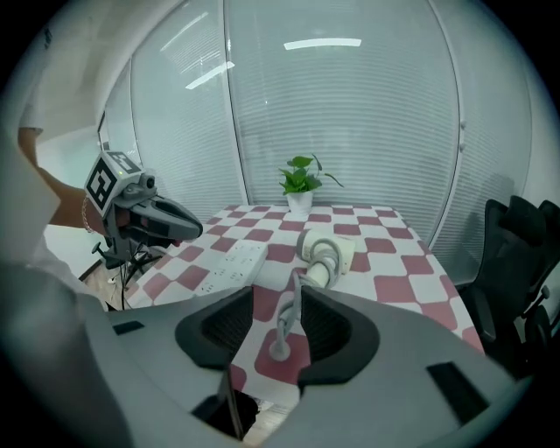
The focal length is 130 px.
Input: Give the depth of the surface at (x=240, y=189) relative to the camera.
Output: 690 mm
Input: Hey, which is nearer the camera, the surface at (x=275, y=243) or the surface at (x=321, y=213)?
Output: The surface at (x=275, y=243)
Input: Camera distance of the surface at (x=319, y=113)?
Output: 436 mm
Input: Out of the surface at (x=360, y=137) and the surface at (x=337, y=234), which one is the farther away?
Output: The surface at (x=360, y=137)
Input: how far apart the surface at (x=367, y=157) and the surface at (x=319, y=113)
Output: 269 mm
